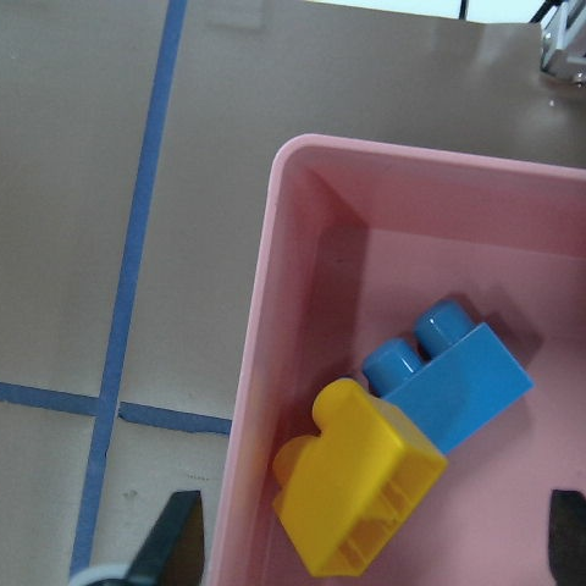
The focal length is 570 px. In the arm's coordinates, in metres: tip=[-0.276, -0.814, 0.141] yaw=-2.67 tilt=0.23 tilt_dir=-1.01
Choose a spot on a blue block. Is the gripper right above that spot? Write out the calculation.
Blue block: at (451, 393)
Spot straight below the gripper: (374, 464)
Offset right in the image ≈ 0.037 m
Offset up in the image ≈ 0.024 m
Image right, in the arm's axes = (cos(yaw), sin(yaw)) = (cos(-2.67), sin(-2.67)) = (-0.891, -0.454)
Image up, in the arm's axes = (-sin(yaw), cos(yaw)) = (0.454, -0.891)
Move = offset right × image right + offset up × image up = 0.037 × (-0.891, -0.454) + 0.024 × (0.454, -0.891) = (-0.022, -0.038) m
Target = tip + move = (-0.276, -0.814) + (-0.022, -0.038) = (-0.298, -0.852) m
Distance to move = √((-0.022)² + (-0.038)²) = 0.044 m
Lined up (within 0.02 m)? 0.044 ≥ 0.02, so no
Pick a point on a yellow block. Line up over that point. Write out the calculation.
Yellow block: at (353, 481)
Spot straight below the gripper: (374, 464)
Offset right in the image ≈ -0.009 m
Offset up in the image ≈ -0.008 m
Image right, in the arm's axes = (cos(yaw), sin(yaw)) = (cos(-2.67), sin(-2.67)) = (-0.891, -0.454)
Image up, in the arm's axes = (-sin(yaw), cos(yaw)) = (0.454, -0.891)
Move = offset right × image right + offset up × image up = -0.009 × (-0.891, -0.454) + (-0.008) × (0.454, -0.891) = (0.004, 0.011) m
Target = tip + move = (-0.276, -0.814) + (0.004, 0.011) = (-0.272, -0.803) m
Distance to move = √(0.004² + 0.011²) = 0.012 m
Lined up before moving (within 0.02 m)? 0.012 < 0.02, so yes
